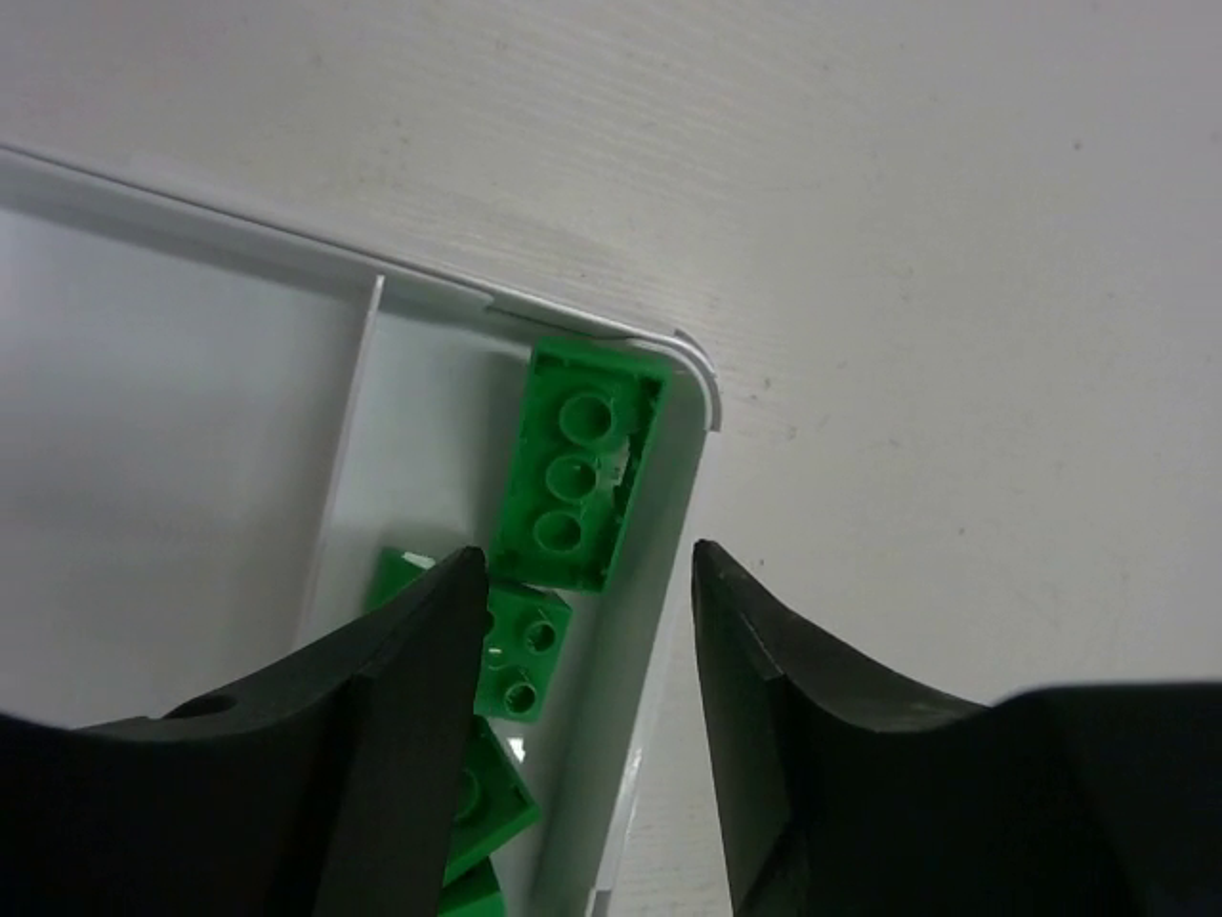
Q1. The green lego at 592,405 width (cm)? Roughly is fine.
A1. 3 cm.

Q2. From end to end, how long is the green lego at 592,405 (cm)? Roughly is fine.
A2. 6 cm.

Q3. At what distance from the camera does the tray appear (cm)? Roughly is fine.
A3. 18 cm.

Q4. How far back from the lens is the green lego at 592,405 (cm)? Roughly is fine.
A4. 19 cm.

